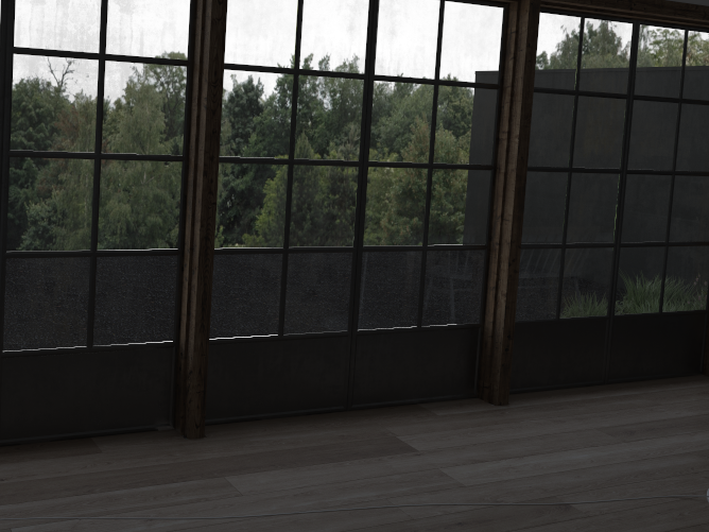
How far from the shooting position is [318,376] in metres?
4.78

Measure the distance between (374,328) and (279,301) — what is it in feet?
1.90

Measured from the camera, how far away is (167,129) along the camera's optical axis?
4.14m

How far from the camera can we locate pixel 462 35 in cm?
488

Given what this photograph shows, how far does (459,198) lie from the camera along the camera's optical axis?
5043 millimetres

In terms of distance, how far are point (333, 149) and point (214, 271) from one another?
33.3 inches

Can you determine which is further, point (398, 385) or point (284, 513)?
point (398, 385)

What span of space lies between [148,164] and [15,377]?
42.9 inches

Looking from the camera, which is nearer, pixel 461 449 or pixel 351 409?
pixel 461 449

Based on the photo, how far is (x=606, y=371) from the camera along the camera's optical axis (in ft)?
19.0

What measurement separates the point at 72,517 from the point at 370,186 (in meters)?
2.18

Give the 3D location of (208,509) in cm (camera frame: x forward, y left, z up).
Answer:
(360, 55, -92)

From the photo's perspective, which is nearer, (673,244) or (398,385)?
(398,385)

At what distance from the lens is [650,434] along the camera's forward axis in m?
4.95

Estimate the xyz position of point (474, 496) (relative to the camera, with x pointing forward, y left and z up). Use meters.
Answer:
(3.96, -0.48, -0.93)

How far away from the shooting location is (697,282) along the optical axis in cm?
609

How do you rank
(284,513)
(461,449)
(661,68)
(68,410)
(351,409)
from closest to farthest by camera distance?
(284,513), (68,410), (461,449), (351,409), (661,68)

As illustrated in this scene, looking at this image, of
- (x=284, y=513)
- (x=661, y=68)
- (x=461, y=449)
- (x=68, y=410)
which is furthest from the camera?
(x=661, y=68)

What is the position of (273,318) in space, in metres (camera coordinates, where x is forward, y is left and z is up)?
(4.59, 0.40, -0.25)

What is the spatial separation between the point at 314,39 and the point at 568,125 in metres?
1.68

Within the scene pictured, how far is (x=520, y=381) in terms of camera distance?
5.48 meters

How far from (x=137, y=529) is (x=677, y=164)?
157 inches

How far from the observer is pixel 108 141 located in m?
4.01
